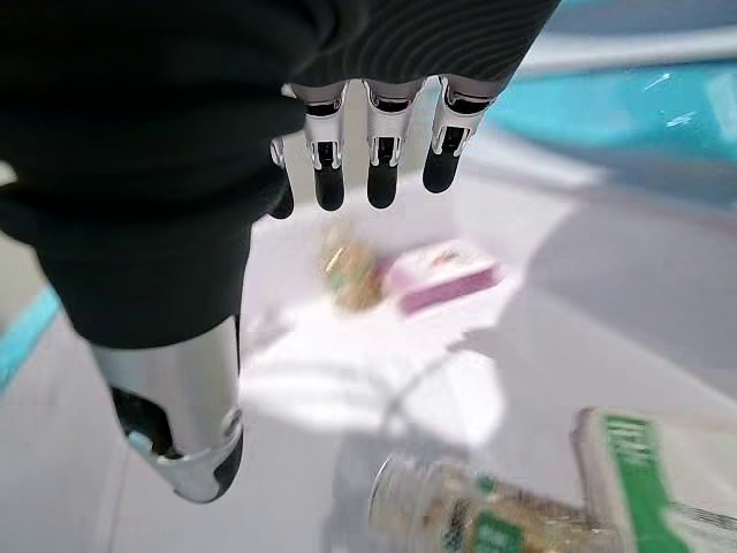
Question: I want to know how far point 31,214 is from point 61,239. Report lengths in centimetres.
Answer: 0.5 cm

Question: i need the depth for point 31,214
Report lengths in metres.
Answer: 0.045 m

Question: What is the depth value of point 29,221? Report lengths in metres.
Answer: 0.045 m

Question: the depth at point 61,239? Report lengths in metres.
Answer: 0.046 m

